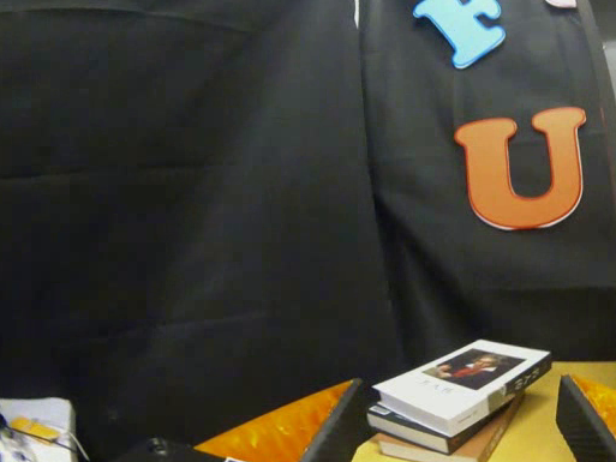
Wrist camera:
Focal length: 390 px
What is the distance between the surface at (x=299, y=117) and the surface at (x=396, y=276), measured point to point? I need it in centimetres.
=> 49.7 cm.
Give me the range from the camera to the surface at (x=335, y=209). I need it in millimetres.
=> 886 mm.
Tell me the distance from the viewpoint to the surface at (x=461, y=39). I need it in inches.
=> 31.2 in.
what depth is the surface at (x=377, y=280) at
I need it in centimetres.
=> 90.7 cm.
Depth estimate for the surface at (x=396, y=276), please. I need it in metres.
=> 0.938 m.
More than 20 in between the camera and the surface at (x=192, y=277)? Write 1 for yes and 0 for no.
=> 1
